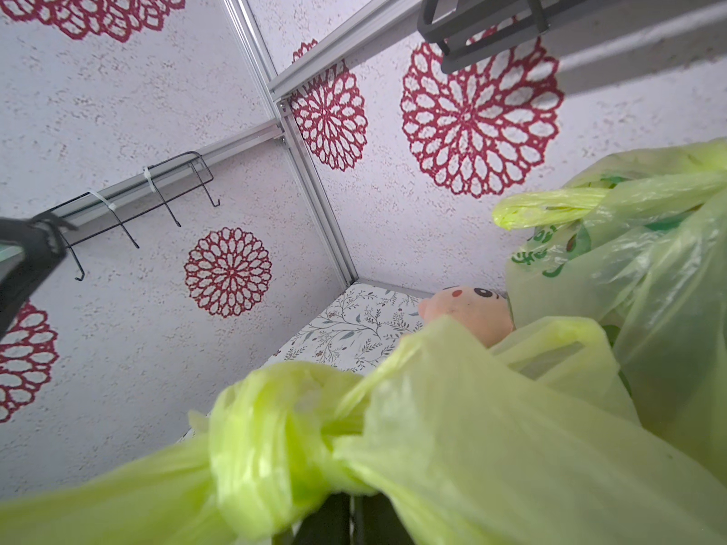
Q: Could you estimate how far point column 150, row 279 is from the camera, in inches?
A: 21 inches
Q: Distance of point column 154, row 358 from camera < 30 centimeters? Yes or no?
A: No
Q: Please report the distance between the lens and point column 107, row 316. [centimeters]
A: 49 centimeters
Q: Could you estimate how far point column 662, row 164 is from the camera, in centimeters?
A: 20 centimeters
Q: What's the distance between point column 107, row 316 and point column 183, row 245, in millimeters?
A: 160 millimeters
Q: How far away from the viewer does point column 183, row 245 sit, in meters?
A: 0.55 meters
